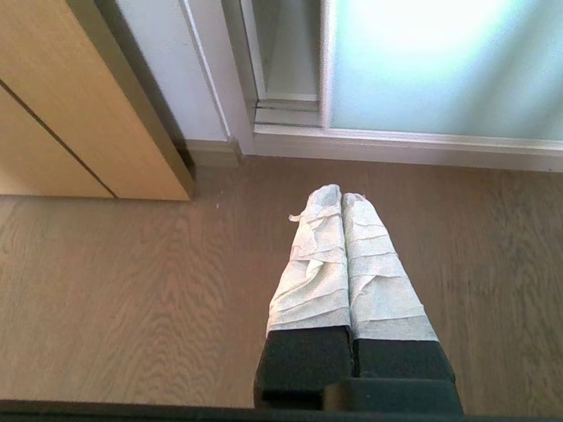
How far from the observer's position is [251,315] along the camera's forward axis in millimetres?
717

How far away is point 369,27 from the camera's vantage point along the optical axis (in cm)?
56.0

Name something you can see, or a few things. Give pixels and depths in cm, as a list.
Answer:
- wood-grain floor [102,281]: 76.9 cm
- bottom track [453,150]: 78.8 cm

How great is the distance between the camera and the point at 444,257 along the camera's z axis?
74.0 cm

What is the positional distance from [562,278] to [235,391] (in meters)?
0.65

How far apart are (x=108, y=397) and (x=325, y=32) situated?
69.6 cm

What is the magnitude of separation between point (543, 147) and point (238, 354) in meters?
0.73

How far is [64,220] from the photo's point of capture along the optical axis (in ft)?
2.74

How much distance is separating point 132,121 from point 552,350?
80.0cm

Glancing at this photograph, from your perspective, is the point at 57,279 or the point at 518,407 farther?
the point at 57,279

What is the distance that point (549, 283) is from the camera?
70.2 centimetres

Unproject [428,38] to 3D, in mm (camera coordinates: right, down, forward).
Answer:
(222, -260, 564)

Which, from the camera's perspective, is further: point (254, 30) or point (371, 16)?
point (254, 30)

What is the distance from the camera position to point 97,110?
0.55m

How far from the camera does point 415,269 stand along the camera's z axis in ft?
2.40

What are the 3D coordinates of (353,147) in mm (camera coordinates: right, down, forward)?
(156, -137, 817)

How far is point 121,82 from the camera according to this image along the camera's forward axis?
499 millimetres
